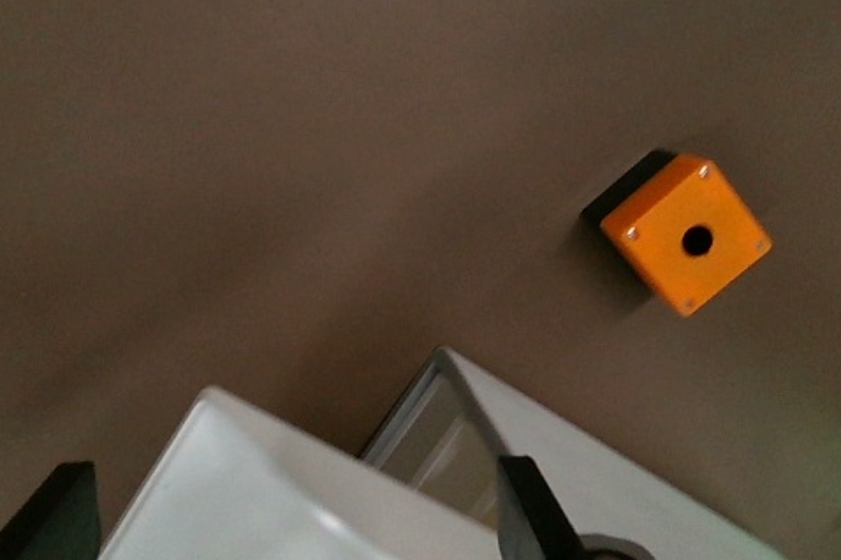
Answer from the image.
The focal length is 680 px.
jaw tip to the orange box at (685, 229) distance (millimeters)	357
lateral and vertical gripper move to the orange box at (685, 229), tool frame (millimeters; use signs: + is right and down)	[231, -24]
